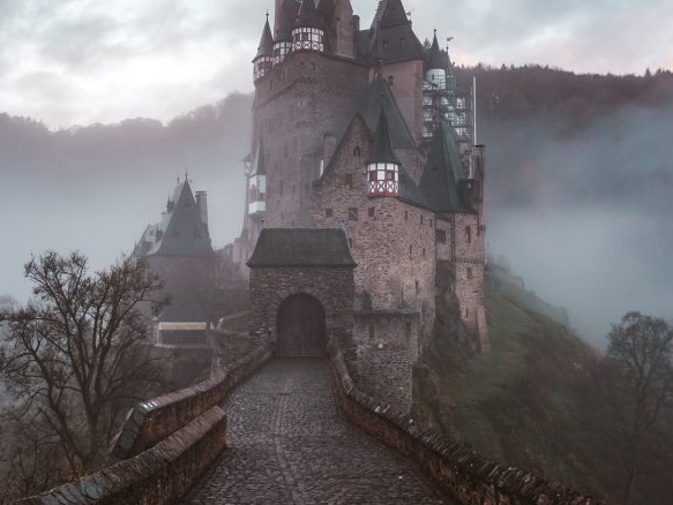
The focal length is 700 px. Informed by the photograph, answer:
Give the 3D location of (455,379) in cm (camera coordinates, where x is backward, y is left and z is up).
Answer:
(-4091, -693, -736)

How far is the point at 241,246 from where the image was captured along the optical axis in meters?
63.4

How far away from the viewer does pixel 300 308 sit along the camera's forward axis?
29945 mm

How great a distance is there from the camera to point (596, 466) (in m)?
37.9

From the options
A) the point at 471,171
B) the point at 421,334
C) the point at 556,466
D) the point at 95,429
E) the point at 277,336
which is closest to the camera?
the point at 95,429

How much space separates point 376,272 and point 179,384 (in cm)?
1285

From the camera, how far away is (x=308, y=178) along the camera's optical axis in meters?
54.3

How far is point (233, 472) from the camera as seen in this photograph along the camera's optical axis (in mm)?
11623

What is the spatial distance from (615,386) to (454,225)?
15.2 meters

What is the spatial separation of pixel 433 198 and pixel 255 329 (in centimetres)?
2343

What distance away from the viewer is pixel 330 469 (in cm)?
1169

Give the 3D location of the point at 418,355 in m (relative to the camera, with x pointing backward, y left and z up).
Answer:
(-39.47, -4.62, -5.74)

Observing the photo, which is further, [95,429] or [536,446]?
[536,446]

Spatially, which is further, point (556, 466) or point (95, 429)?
point (556, 466)

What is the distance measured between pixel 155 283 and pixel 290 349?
1188 inches

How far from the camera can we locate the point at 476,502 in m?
8.73

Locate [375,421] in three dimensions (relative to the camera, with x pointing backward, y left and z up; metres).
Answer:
(-14.39, -0.81, -3.40)

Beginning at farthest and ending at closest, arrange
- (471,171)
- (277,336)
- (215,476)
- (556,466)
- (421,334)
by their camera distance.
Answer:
1. (471,171)
2. (421,334)
3. (556,466)
4. (277,336)
5. (215,476)

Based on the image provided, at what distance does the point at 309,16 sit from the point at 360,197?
22.8 meters

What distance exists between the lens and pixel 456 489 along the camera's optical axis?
9474mm

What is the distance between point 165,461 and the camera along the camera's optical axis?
29.6 feet

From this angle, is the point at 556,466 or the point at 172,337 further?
the point at 172,337

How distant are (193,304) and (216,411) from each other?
3864cm
